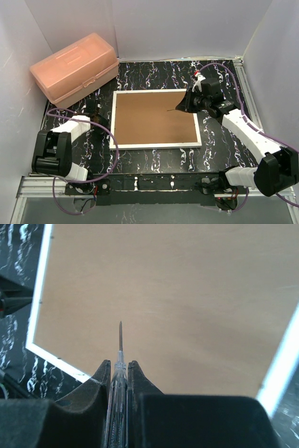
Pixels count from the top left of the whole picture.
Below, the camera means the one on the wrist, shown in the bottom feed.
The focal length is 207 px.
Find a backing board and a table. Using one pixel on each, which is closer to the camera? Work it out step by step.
Backing board: at (191, 295), depth ≈ 26.8 cm
Table: at (10, 338), depth ≈ 52.1 cm
Compare the depths: 26.8 < 52.1
Closer: backing board
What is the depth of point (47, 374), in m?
0.455
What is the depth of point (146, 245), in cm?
29.5
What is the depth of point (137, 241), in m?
0.302
